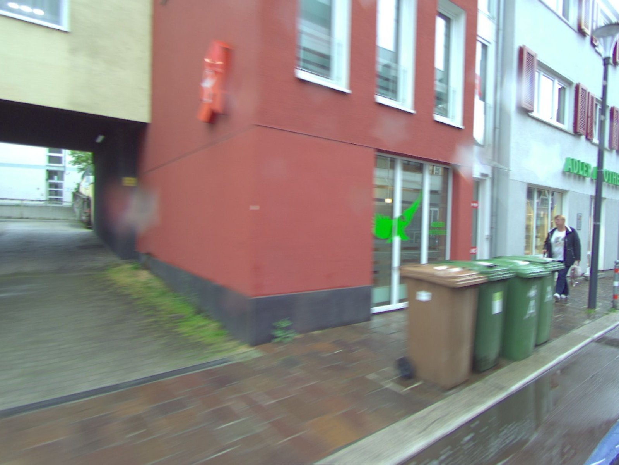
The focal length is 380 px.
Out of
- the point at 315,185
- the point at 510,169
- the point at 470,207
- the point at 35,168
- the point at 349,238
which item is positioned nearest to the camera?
the point at 315,185

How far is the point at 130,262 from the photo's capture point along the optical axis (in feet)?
32.3

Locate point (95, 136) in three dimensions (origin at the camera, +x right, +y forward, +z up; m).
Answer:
(-7.46, 13.65, 3.21)

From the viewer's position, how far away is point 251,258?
4548 millimetres

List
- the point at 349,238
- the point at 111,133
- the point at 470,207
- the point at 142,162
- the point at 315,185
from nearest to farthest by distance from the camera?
the point at 315,185
the point at 349,238
the point at 470,207
the point at 142,162
the point at 111,133

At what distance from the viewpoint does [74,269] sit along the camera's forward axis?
30.1 feet

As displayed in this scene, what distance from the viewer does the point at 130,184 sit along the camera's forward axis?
10531 mm

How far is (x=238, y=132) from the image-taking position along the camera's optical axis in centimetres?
491

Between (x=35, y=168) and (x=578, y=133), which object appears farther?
(x=35, y=168)

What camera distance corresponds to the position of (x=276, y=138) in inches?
181

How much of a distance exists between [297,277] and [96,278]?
209 inches

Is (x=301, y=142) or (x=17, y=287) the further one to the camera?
(x=17, y=287)

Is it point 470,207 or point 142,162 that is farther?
point 142,162

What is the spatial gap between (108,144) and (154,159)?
468 cm

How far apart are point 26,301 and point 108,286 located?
1383mm

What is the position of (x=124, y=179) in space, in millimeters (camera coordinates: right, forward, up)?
(-4931, 10455, 1352)

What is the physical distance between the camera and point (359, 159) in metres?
5.42

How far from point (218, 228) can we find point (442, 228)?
4065mm

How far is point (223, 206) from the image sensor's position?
5.32 m

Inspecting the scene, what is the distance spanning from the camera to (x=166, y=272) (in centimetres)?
781

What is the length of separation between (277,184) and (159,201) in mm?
4643

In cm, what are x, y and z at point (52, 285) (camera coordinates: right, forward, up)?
(-474, 729, -95)

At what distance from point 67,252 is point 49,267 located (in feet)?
7.74
